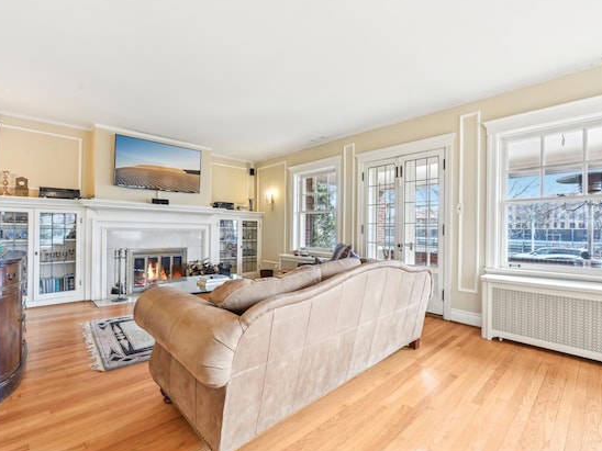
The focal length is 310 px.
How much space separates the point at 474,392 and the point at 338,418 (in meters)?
0.99

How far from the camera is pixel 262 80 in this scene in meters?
3.12

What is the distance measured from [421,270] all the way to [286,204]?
3678mm

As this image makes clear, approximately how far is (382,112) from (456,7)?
6.27ft

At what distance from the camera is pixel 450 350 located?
2.75 m

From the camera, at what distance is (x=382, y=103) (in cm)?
367

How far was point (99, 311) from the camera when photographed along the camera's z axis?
387 centimetres

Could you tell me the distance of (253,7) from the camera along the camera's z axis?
2.08 metres

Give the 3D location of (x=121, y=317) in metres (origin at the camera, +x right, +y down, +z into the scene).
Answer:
(-2.10, 1.08, 3.58)

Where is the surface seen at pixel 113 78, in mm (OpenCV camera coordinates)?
(-1879, -1478, 3081)

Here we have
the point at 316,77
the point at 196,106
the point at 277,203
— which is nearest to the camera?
the point at 316,77

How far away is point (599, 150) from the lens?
2.80m

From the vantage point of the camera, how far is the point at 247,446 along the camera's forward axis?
5.01 ft

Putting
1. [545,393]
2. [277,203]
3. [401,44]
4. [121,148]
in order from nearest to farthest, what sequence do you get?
[545,393]
[401,44]
[121,148]
[277,203]

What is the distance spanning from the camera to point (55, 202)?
413 cm

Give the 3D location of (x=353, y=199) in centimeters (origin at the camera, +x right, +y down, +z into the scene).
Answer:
(81, -41, 473)

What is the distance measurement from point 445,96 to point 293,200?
3125 millimetres

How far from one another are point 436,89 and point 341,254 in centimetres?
222

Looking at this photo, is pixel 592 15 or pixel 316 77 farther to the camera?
pixel 316 77

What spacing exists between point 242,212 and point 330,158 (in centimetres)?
212

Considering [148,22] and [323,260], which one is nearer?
[148,22]

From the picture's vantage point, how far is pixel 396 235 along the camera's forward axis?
4182 millimetres
